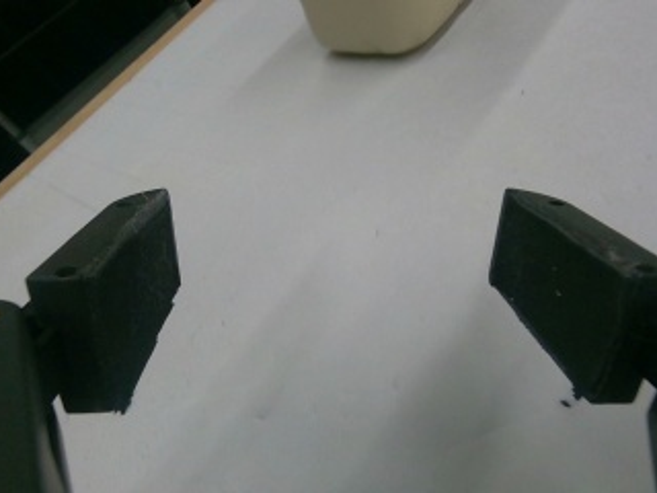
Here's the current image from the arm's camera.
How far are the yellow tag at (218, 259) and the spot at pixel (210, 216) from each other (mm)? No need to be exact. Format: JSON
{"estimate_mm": null}
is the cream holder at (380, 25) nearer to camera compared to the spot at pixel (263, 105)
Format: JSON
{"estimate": true}
